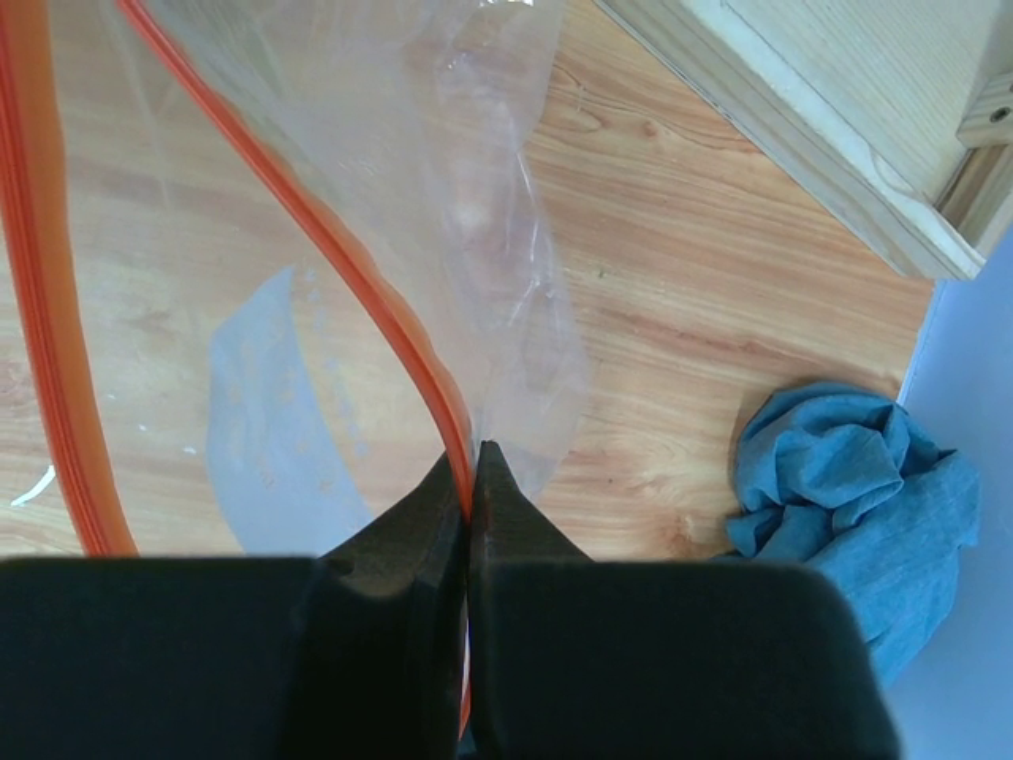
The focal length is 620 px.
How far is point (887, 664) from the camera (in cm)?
41.9
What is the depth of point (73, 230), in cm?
29.2
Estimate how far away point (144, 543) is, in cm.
33.2
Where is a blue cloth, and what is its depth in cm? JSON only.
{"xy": [846, 490], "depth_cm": 38.2}
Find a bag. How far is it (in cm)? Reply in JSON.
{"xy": [311, 293], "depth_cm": 32.9}
